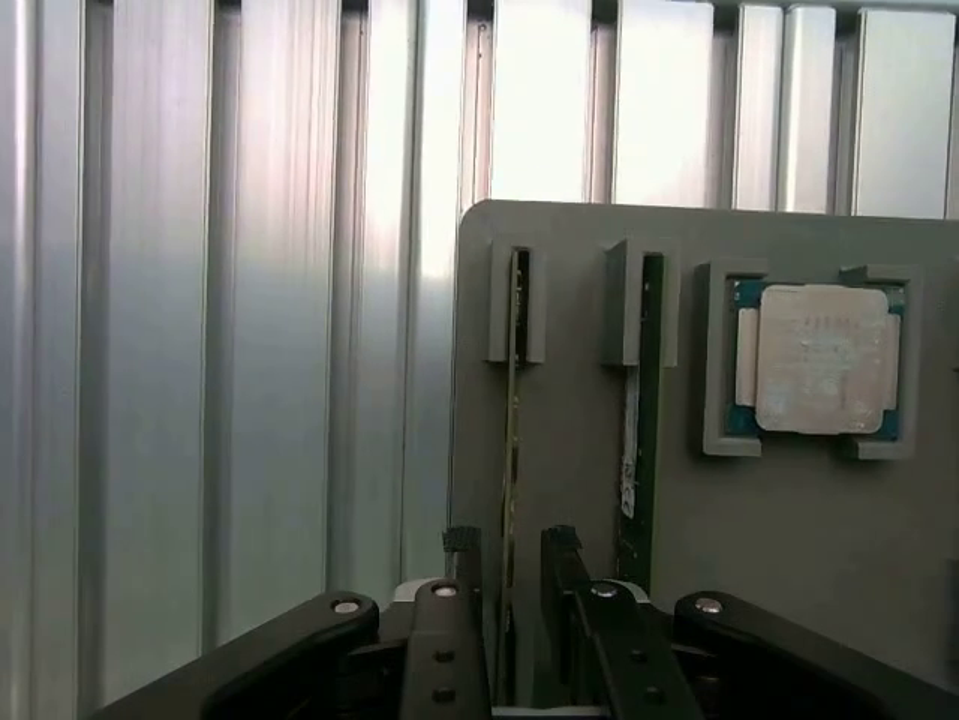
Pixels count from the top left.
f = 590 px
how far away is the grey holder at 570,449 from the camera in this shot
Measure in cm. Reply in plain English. The z-distance from the camera to the grey holder at 570,449 is 18.2 centimeters.
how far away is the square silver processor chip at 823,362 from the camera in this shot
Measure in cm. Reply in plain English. The z-distance from the camera to the square silver processor chip at 823,362 is 17.1 centimeters.
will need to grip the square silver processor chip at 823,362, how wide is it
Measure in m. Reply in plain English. Edge to edge, the square silver processor chip at 823,362 spans 0.043 meters.
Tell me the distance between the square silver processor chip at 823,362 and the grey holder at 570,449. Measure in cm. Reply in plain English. The vector from the square silver processor chip at 823,362 to the grey holder at 570,449 has a length of 7.8 centimeters.
